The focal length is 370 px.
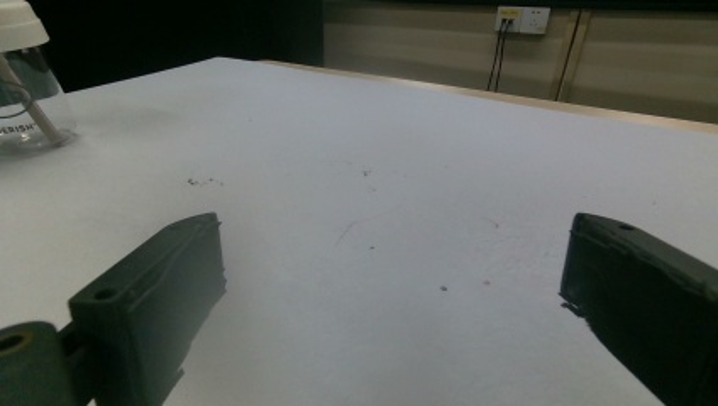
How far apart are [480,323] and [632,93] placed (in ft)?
4.73

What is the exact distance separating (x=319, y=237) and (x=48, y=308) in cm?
13.6

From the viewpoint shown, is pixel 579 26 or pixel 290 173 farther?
pixel 579 26

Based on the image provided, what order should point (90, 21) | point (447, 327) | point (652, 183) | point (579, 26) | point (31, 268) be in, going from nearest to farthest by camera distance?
point (447, 327)
point (31, 268)
point (652, 183)
point (90, 21)
point (579, 26)

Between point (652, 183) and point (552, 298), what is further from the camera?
point (652, 183)

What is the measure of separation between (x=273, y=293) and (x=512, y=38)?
1446 millimetres

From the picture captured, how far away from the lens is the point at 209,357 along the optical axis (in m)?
0.15

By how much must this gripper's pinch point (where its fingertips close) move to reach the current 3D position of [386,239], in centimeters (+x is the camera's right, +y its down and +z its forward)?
(0.8, 1.2, 10.2)

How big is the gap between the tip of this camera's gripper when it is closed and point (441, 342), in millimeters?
72

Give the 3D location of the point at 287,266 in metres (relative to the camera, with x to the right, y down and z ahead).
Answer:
(-0.038, 0.034, 0.197)

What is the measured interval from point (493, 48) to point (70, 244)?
1.48 m

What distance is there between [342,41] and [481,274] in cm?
167.9

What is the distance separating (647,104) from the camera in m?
1.22

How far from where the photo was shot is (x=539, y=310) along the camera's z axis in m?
0.17

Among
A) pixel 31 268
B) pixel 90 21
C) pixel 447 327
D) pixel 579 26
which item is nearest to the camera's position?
pixel 447 327

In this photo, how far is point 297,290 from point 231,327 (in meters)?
0.04

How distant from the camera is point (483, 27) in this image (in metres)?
1.35

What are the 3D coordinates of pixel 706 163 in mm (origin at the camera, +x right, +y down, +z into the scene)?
(277, -32, 289)

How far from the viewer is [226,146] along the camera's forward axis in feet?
1.08

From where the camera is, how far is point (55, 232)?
22.5 centimetres

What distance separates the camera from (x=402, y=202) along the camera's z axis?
0.25m

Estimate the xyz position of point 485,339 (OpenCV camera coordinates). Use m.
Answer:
(0.054, 0.058, 0.156)

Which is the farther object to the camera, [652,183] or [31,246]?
[652,183]

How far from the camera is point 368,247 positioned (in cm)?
20.9

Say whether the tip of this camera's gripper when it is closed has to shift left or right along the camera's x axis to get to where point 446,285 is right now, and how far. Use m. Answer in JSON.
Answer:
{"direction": "right", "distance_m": 0.035}

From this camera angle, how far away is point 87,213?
24.3cm

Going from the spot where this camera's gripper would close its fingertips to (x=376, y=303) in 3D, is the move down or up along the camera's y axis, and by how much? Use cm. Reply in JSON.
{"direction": "down", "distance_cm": 3.9}
